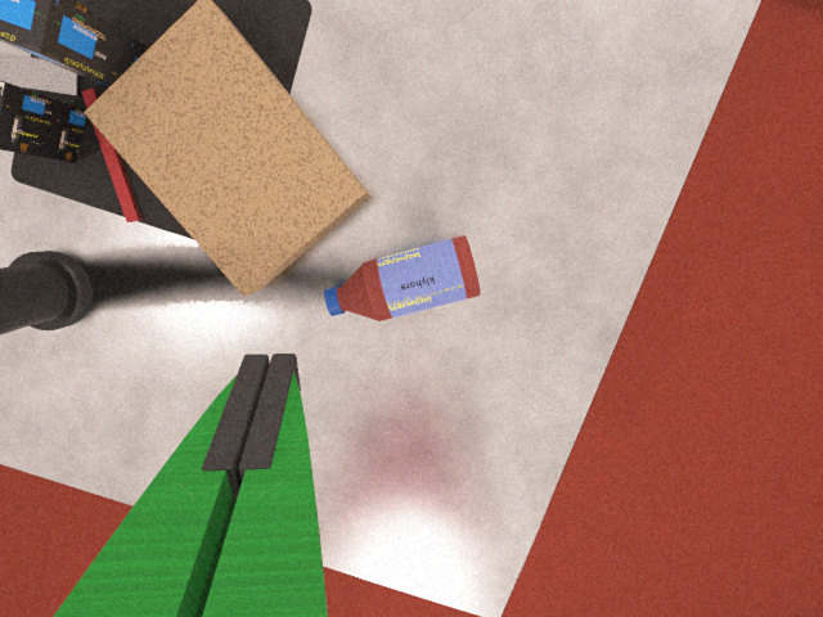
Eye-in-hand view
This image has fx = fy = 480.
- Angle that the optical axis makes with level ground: 80°
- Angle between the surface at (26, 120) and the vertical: 0°
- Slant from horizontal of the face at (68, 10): 90°
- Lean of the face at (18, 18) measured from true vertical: 90°
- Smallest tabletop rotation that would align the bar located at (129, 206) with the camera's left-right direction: 76°
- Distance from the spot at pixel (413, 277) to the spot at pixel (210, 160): 23 cm
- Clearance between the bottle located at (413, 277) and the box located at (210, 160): 5 cm
